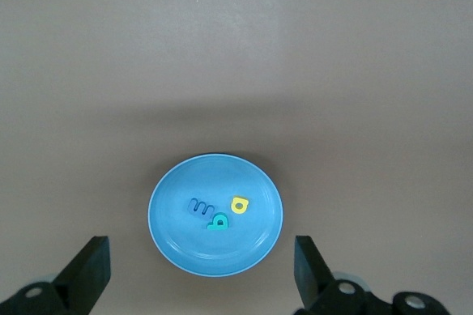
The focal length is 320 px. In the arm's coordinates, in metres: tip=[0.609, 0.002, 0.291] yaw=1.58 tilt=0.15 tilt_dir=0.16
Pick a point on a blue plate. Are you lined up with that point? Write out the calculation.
Blue plate: at (215, 211)
Where the gripper would land: (211, 119)
Offset right in the picture ≈ 0.005 m
Offset up in the picture ≈ -0.141 m
Picture right, in the arm's axes = (cos(yaw), sin(yaw)) = (cos(1.58), sin(1.58)) = (-0.009, 1.000)
Picture up, in the arm's axes = (-sin(yaw), cos(yaw)) = (-1.000, -0.009)
Move = offset right × picture right + offset up × picture up = 0.005 × (-0.009, 1.000) + (-0.141) × (-1.000, -0.009) = (0.141, 0.006) m
Goal = tip + move = (0.609, 0.002) + (0.141, 0.006) = (0.750, 0.008) m
Length of the move = √(0.141² + 0.006²) = 0.141 m
Lined up (within 0.02 m)? 0.141 ≥ 0.02, so no
